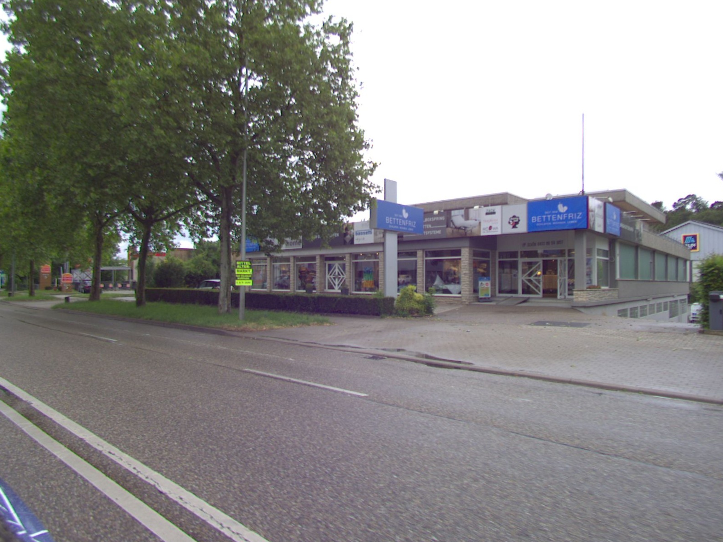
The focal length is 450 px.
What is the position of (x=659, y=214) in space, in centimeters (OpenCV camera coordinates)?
(2985, -549, 4537)

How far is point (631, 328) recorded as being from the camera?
1349 cm

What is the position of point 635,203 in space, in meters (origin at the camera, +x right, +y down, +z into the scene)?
(22.47, -5.38, 37.19)

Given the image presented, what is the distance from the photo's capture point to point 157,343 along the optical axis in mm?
12328

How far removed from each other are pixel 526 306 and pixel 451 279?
32.7ft

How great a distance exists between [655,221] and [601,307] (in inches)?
1199

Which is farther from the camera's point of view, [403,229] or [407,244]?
[407,244]

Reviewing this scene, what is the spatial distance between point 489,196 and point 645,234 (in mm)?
11579

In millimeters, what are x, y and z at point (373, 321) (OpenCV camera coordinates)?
(496, 1915, 17674)

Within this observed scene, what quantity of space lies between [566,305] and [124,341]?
66.7ft

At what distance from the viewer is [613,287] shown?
25630 millimetres

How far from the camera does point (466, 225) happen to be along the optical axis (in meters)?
24.8

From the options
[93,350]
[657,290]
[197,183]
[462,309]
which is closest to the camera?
[93,350]

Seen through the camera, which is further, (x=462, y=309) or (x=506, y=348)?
(x=462, y=309)

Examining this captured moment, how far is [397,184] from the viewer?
2027 cm

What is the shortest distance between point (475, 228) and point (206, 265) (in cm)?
3116

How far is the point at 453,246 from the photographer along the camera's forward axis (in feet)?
83.8

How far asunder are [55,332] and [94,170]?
5.37 m

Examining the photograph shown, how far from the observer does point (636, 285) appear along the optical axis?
2857 cm

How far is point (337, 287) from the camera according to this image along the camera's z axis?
32.5 m

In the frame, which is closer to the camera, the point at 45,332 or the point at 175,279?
the point at 45,332

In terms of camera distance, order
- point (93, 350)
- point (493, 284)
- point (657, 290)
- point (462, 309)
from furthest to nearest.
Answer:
1. point (657, 290)
2. point (493, 284)
3. point (462, 309)
4. point (93, 350)

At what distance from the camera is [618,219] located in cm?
2423
